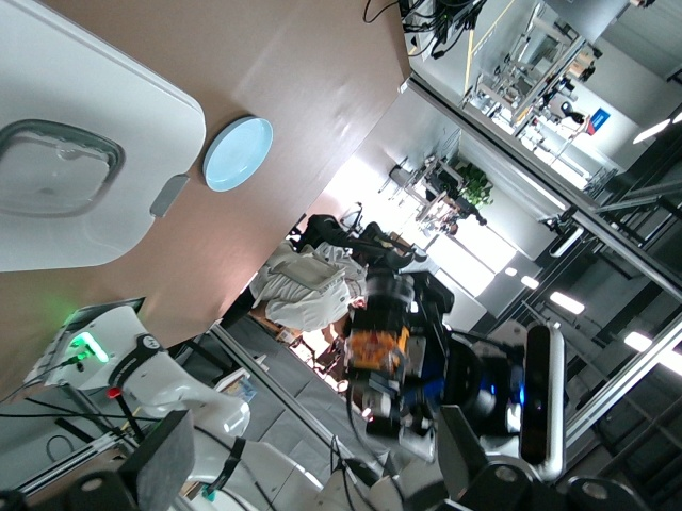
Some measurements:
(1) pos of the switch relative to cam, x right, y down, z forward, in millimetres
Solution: (23, 63, 298)
